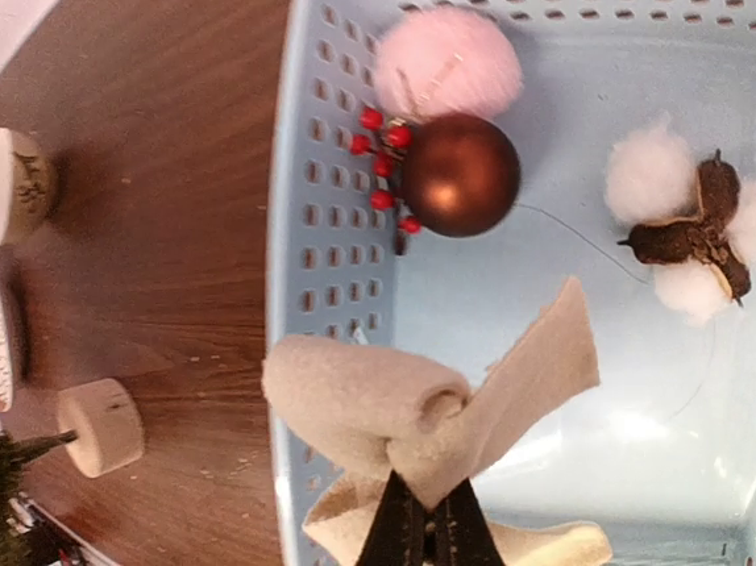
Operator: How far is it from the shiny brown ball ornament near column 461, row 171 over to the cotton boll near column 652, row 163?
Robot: about 0.072m
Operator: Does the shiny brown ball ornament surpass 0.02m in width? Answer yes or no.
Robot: yes
